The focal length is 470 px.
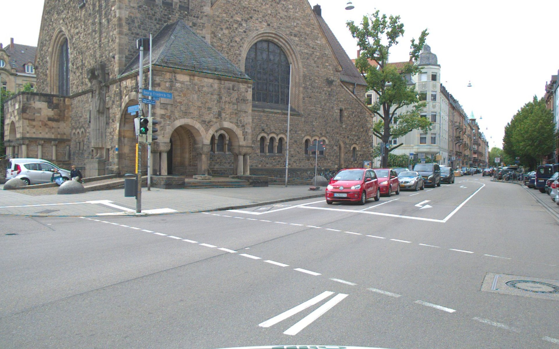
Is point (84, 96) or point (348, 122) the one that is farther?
point (348, 122)

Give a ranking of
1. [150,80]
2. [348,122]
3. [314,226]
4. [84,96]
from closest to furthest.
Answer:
[314,226] < [150,80] < [84,96] < [348,122]

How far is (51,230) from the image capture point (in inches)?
449

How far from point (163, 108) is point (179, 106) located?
1.05 m

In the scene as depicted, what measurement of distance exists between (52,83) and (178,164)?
18.6m

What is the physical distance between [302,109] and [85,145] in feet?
62.7

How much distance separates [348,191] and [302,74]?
2658 centimetres

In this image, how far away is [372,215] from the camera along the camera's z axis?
1542 centimetres

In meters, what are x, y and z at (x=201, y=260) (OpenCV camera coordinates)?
(-1.35, 1.38, 7.67)

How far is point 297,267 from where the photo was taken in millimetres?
7259

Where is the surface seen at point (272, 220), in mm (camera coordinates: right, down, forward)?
(-353, 1394, 14196)

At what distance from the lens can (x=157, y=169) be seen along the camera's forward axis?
2736 cm

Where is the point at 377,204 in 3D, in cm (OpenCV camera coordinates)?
(386, 130, 1947)

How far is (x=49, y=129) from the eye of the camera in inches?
1497

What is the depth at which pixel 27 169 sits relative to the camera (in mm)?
30151

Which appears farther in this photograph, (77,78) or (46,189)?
(77,78)

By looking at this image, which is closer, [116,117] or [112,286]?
[112,286]

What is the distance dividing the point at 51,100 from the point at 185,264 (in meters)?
36.0

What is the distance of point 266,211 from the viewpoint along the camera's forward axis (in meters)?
17.1

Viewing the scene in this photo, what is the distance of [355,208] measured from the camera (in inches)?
695

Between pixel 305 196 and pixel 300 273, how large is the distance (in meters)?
17.2

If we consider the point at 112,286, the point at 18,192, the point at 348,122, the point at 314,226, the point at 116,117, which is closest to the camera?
the point at 112,286

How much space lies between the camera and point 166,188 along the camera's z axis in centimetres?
2574
